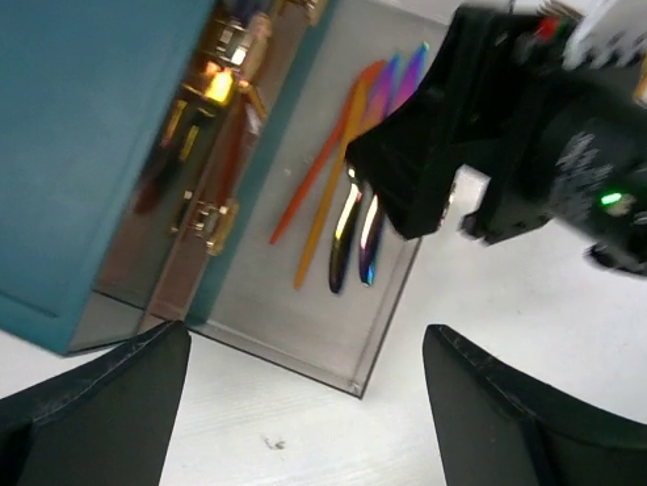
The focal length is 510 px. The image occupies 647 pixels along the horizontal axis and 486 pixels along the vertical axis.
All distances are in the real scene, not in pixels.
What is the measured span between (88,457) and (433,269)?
38.0 cm

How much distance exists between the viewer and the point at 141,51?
0.748 feet

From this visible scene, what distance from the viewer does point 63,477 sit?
0.254 ft

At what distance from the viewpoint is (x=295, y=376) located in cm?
43.5

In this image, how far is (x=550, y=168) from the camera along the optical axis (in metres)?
0.201

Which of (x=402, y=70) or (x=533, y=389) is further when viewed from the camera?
(x=402, y=70)

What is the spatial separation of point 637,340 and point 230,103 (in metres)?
0.381

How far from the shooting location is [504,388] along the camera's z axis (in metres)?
0.093

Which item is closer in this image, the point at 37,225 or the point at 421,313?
the point at 37,225

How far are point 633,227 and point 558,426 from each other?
0.439 ft

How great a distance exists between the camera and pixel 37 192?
22.2cm

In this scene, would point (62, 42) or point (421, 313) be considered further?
point (421, 313)

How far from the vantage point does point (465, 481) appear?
4.14 inches

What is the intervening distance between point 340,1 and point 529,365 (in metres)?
0.361

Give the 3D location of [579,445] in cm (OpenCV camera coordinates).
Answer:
(3.1, 2.5, 6.0)

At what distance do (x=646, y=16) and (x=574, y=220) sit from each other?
8.3cm

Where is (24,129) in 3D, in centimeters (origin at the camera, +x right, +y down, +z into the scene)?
(-13.1, -5.0, 22.6)

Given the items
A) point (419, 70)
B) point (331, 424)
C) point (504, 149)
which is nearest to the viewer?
point (504, 149)

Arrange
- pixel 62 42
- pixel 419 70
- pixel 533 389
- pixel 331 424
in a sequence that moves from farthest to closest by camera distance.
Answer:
pixel 419 70 > pixel 331 424 > pixel 62 42 > pixel 533 389

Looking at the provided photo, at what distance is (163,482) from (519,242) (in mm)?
370

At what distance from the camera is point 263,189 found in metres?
0.456

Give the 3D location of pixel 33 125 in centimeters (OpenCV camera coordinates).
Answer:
(-12.7, -5.1, 22.6)

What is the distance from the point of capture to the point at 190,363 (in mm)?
440
